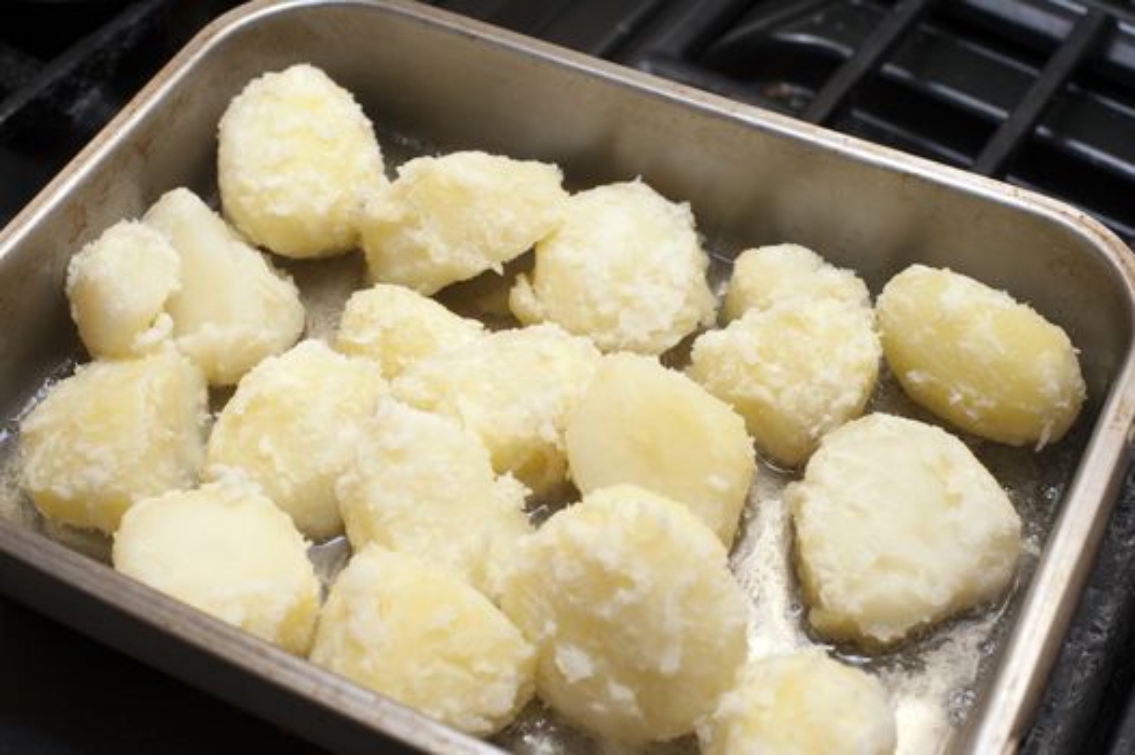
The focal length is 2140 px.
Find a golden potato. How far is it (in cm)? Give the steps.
Position in the image: (980, 357)
Opposite edges: (883, 292), (1075, 419)
Apparent size = √((1075 - 883)² + (419 - 292)²) = 230 px
True size ≈ 6.4 cm
Depth = focal length × true size / apparent size = 2140 × 6.4 / 230 = 59.5 cm
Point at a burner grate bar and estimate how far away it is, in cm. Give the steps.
Position in the image: (1043, 93)
Opposite edges: (982, 173), (1103, 14)
Apparent size = √((1103 - 982)² + (173 - 14)²) = 200 px
True size ≈ 6.3 cm
Depth = focal length × true size / apparent size = 2140 × 6.3 / 200 = 67.4 cm
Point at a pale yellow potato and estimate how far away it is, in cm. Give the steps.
Position in the image: (628, 615)
Opposite edges: (583, 499), (676, 736)
Apparent size = √((676 - 583)² + (736 - 499)²) = 255 px
True size ≈ 6.2 cm
Depth = focal length × true size / apparent size = 2140 × 6.2 / 255 = 52.0 cm
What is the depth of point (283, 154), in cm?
63.6
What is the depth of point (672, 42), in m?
0.703
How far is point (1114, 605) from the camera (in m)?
0.566
